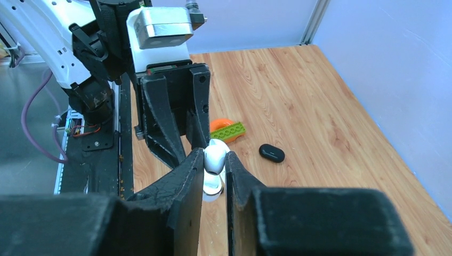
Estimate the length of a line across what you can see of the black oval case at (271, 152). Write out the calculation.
True span ≈ 6.5 cm
Edge pixels: (260, 148), (284, 158)
Span in the image = sqrt((284 - 260)^2 + (158 - 148)^2) = 26 px
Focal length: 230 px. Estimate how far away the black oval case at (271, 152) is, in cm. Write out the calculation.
Depth = focal length * true span / span in the image = 230 * 6.5 / 26 = 57.5 cm
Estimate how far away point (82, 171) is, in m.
0.518
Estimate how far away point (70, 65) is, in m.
0.449
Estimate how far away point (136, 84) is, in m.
0.229
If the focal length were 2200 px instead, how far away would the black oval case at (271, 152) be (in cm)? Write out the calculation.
Depth = focal length * true span / span in the image = 2200 * 6.5 / 26 = 550.0 cm
